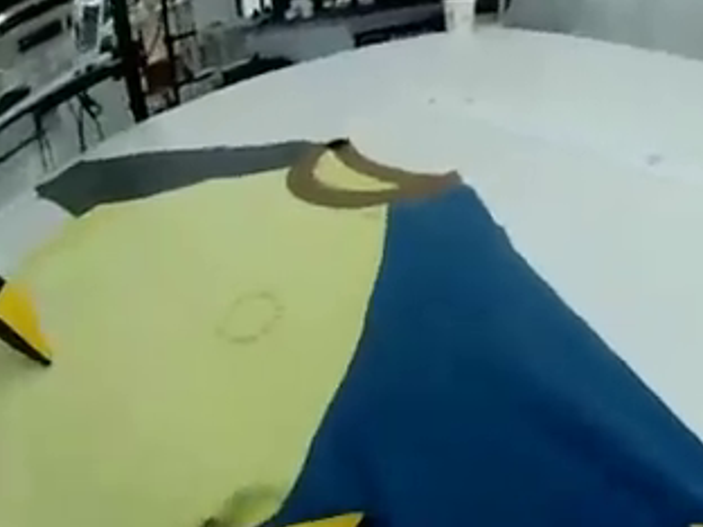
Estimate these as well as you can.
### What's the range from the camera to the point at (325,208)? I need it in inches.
~11.2 inches

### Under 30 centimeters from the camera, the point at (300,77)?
no

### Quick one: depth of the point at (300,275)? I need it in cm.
~23.0 centimeters

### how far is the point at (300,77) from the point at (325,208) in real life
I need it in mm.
~502 millimeters

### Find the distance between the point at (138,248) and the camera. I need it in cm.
~30.4 centimeters

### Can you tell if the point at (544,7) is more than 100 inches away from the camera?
no

